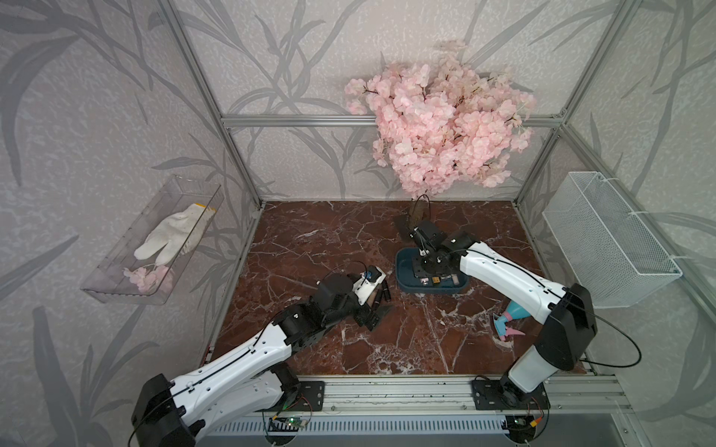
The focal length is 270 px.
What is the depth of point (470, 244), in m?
0.572
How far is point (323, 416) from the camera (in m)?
0.723
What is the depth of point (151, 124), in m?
0.696
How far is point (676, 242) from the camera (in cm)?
62.5
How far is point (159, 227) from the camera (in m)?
0.695
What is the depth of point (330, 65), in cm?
84.4
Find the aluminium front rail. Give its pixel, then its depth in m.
(583, 395), 0.768 m
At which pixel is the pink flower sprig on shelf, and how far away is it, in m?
(161, 279), 0.569 m
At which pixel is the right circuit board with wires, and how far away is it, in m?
(520, 428), 0.717 m
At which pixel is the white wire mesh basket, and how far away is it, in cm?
(621, 256), 61.5 cm
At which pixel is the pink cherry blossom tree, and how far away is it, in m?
(442, 121), 0.610 m
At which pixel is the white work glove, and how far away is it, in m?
(176, 233), 0.689 m
